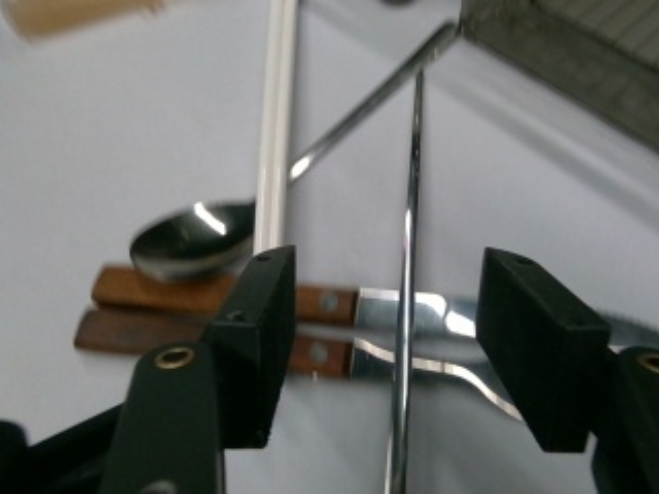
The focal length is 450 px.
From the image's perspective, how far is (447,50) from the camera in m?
0.212

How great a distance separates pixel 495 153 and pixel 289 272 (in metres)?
0.121

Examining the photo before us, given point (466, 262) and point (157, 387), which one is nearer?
point (157, 387)

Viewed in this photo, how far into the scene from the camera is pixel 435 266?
0.530 feet

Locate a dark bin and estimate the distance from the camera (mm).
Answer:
(649,83), 157 mm

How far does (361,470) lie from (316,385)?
29 mm

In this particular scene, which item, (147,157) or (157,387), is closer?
(157,387)

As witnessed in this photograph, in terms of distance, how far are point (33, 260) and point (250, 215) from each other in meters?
0.093

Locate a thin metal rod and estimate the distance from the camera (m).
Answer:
(408, 256), 0.164 m

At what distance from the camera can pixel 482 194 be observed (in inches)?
6.82

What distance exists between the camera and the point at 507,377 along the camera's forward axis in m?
0.087

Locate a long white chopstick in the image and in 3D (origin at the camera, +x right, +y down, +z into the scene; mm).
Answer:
(274, 124), at (-24, -54, 198)

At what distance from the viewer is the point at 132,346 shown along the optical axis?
0.496 feet

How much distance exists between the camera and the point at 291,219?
17.9 centimetres

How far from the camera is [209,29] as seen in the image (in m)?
0.242

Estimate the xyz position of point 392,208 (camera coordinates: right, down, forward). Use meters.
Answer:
(0.025, -0.015, 0.175)

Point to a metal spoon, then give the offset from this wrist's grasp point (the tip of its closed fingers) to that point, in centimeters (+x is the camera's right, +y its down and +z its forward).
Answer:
[190,239], offset (-6.1, -0.9, 4.6)

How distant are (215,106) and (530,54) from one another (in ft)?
0.471

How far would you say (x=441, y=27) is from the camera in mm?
219

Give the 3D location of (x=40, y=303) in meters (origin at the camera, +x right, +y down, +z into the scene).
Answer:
(-0.111, 0.022, 0.175)

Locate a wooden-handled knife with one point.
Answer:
(217, 295)

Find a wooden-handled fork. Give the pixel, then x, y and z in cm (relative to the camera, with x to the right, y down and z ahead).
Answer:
(151, 332), at (-5.9, 2.8, 15.0)

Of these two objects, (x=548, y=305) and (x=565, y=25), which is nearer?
(x=548, y=305)
